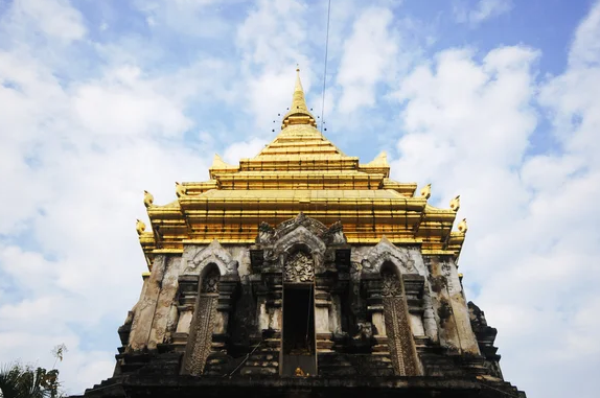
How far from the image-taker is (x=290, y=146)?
16529 millimetres

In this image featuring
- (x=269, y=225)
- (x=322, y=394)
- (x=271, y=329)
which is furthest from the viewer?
(x=269, y=225)

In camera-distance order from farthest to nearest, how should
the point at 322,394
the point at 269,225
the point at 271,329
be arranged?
the point at 269,225 → the point at 271,329 → the point at 322,394

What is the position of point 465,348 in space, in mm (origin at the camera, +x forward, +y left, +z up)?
(10716, -3269, -2950)

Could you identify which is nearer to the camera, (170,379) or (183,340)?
(170,379)

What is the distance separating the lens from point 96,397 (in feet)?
32.1

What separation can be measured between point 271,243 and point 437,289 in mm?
3698

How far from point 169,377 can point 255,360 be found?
1534 mm

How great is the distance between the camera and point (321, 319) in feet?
32.8

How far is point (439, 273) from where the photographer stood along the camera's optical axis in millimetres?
11831

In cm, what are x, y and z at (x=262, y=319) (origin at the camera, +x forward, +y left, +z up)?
(1006, 69, -222)

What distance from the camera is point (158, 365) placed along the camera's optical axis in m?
9.37

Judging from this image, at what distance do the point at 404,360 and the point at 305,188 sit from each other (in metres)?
5.35

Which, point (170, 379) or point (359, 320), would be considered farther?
point (359, 320)

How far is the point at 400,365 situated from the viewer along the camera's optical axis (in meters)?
9.95

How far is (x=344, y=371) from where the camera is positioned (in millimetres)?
8949

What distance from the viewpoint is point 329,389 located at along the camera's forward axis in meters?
8.16

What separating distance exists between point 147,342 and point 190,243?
2316 mm

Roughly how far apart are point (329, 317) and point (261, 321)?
126 centimetres

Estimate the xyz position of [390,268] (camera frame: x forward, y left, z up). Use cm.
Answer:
(1124, -187, -145)

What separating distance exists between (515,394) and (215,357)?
5.54 meters

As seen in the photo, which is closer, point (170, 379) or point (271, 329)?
point (170, 379)

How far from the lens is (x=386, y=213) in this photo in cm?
1222
